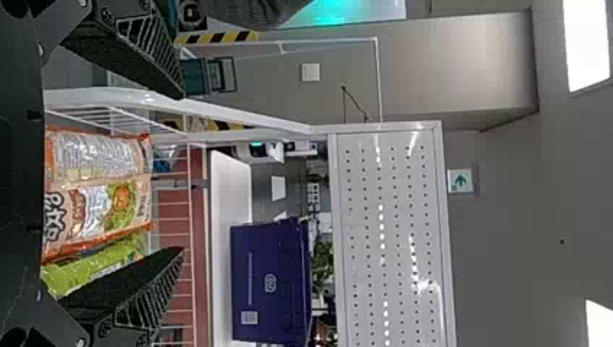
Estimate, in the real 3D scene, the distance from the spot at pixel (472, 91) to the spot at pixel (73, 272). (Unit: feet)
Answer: About 7.7 ft.
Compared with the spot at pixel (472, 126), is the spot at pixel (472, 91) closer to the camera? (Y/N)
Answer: Y.
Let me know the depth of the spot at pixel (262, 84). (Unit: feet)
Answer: About 7.4 ft.
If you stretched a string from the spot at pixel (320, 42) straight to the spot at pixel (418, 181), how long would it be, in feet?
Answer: About 6.5 ft.
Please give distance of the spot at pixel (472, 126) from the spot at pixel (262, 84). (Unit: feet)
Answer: About 5.9 ft.
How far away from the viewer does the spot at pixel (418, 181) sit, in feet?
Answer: About 1.6 ft.
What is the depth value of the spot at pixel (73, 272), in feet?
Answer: About 1.2 ft.
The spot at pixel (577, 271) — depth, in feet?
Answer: About 5.9 ft.
